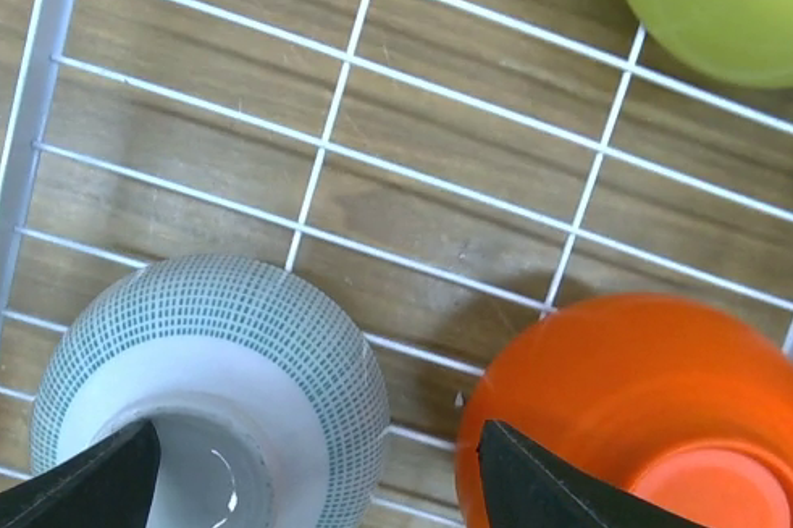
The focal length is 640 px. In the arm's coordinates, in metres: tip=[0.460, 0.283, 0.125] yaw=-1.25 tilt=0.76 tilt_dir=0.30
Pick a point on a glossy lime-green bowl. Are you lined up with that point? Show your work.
Glossy lime-green bowl: at (748, 23)
Where the gripper would land, going straight down: (317, 417)
Error right in the image ~ 0.117 m
Error up in the image ~ 0.105 m
Image right, in the arm's axes = (cos(yaw), sin(yaw)) = (cos(-1.25), sin(-1.25)) = (0.315, -0.949)
Image up, in the arm's axes = (-sin(yaw), cos(yaw)) = (0.949, 0.315)
Move = error right * image right + error up * image up = 0.117 * (0.315, -0.949) + 0.105 * (0.949, 0.315) = (0.137, -0.078) m
Target = tip + move = (0.460, 0.283) + (0.137, -0.078) = (0.597, 0.205) m
Distance to move = sqrt(0.137**2 + (-0.078)**2) = 0.158 m
Lined up (within 0.02 m)? 0.158 >= 0.02, so no
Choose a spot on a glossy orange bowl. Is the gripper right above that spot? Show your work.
Glossy orange bowl: at (654, 391)
Where the gripper would land, going straight down: (317, 417)
Error right in the image ~ 0.087 m
Error up in the image ~ 0.008 m
Image right, in the arm's axes = (cos(yaw), sin(yaw)) = (cos(-1.25), sin(-1.25)) = (0.315, -0.949)
Image up, in the arm's axes = (-sin(yaw), cos(yaw)) = (0.949, 0.315)
Move = error right * image right + error up * image up = 0.087 * (0.315, -0.949) + 0.008 * (0.949, 0.315) = (0.035, -0.080) m
Target = tip + move = (0.460, 0.283) + (0.035, -0.080) = (0.495, 0.203) m
Distance to move = sqrt(0.035**2 + (-0.080)**2) = 0.087 m
Lined up (within 0.02 m)? 0.087 >= 0.02, so no
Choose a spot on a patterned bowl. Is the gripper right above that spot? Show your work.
Patterned bowl: at (257, 381)
Where the gripper would land, going straight down: (317, 417)
Error right in the image ~ -0.015 m
Error up in the image ~ 0.011 m
Image right, in the arm's axes = (cos(yaw), sin(yaw)) = (cos(-1.25), sin(-1.25)) = (0.315, -0.949)
Image up, in the arm's axes = (-sin(yaw), cos(yaw)) = (0.949, 0.315)
Move = error right * image right + error up * image up = -0.015 * (0.315, -0.949) + 0.011 * (0.949, 0.315) = (0.006, 0.018) m
Target = tip + move = (0.460, 0.283) + (0.006, 0.018) = (0.466, 0.301) m
Distance to move = sqrt(0.006**2 + 0.018**2) = 0.019 m
Lined up (within 0.02 m)? 0.019 < 0.02, so yes
